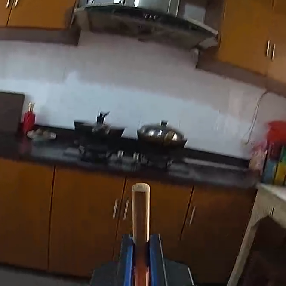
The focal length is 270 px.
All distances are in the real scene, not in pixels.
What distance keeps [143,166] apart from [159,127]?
273 millimetres

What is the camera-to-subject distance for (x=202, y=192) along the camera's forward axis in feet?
4.738

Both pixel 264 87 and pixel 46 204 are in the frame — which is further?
pixel 264 87

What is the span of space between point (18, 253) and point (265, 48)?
2.053 metres

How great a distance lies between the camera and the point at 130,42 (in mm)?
1843

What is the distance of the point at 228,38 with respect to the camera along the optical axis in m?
1.545

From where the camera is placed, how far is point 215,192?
1453 mm

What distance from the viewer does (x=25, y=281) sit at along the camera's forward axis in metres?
1.288

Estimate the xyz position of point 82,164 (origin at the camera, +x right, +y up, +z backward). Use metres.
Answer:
(-0.312, -0.105, -1.343)

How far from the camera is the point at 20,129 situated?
1761 mm

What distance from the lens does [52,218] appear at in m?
1.354

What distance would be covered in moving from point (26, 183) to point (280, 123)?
193.4 cm

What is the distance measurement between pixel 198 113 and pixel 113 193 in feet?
3.150

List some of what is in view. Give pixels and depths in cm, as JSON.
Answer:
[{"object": "wooden chopstick", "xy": [141, 284], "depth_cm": 11.4}]

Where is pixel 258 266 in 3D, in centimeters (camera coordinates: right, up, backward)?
(63.7, -65.9, -123.7)

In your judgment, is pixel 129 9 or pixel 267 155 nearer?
pixel 129 9

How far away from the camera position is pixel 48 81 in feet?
5.911

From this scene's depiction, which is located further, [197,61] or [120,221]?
[197,61]
